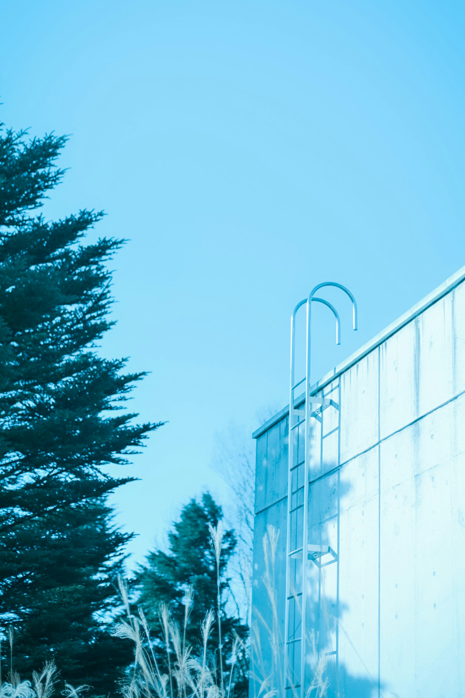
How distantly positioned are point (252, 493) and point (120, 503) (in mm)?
5811

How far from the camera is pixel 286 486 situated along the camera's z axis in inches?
302

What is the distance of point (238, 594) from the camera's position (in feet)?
16.3

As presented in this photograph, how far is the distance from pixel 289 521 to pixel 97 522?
5.47 meters

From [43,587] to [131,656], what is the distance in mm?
1438

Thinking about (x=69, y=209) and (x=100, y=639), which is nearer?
(x=100, y=639)

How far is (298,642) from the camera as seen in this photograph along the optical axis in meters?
6.58

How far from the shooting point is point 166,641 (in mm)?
3004

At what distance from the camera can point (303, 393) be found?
7.58 m

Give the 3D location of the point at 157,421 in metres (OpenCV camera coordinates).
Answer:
(-1.12, 1.07, 10.48)

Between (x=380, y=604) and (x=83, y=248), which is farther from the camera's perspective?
(x=83, y=248)

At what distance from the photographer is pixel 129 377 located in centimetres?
1054

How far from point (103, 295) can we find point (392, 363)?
628cm

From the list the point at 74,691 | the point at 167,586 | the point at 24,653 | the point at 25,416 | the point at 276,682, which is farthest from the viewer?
the point at 167,586

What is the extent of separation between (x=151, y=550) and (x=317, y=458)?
981 cm

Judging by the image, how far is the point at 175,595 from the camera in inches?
597

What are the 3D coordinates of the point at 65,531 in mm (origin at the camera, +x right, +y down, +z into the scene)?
(-2174, 2371, 9255)

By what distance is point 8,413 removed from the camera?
878 centimetres

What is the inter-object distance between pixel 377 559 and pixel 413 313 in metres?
1.93

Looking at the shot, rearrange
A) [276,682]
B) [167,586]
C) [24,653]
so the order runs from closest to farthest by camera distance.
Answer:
1. [276,682]
2. [24,653]
3. [167,586]

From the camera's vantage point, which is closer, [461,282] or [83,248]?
[461,282]

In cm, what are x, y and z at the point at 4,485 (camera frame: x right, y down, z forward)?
(-296, 177, 924)

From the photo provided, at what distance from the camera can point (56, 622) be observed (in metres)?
8.41
